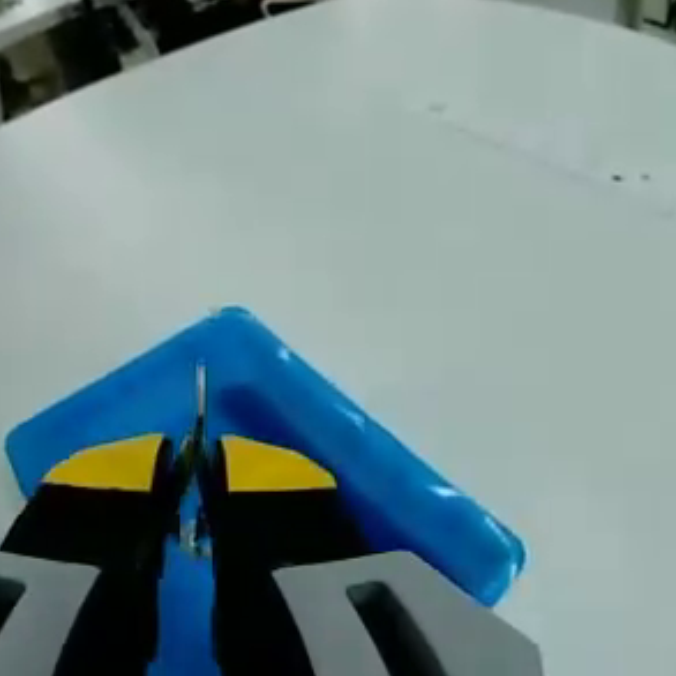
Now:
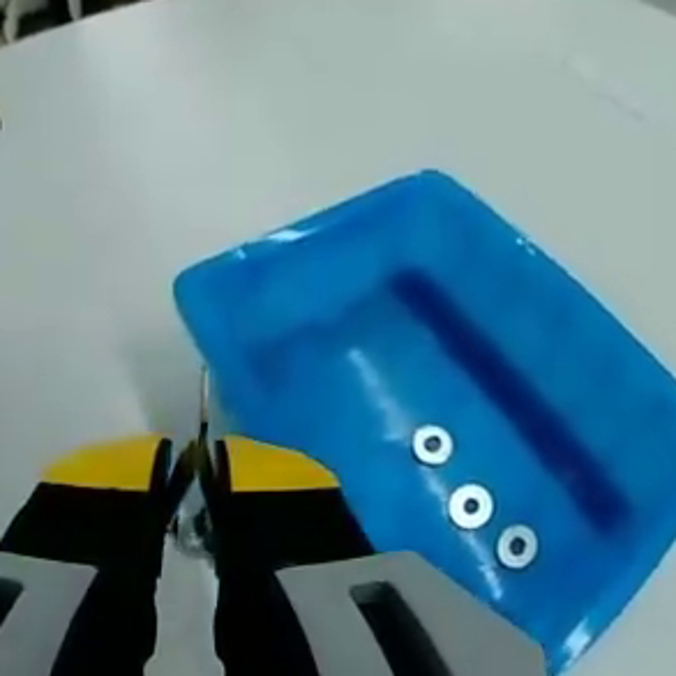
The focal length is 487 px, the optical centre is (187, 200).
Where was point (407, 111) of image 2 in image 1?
[265, 207]
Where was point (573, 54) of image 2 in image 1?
[454, 95]
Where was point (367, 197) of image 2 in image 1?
[173, 342]
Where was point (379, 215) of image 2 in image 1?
[188, 355]
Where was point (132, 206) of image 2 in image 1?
[12, 343]
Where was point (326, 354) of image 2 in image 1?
hidden
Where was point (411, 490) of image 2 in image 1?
hidden
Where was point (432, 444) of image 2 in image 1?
hidden
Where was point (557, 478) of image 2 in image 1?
hidden
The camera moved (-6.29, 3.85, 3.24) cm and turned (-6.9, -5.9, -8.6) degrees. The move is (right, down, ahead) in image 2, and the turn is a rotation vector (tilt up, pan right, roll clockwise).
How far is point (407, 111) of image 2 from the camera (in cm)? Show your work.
In image 1: (265, 207)
Lens distortion: too large to triangulate
Depth by eye ≈ 32.8 cm
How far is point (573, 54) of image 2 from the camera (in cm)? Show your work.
In image 1: (454, 95)
Lens distortion: too large to triangulate
Depth by eye ≈ 38.3 cm
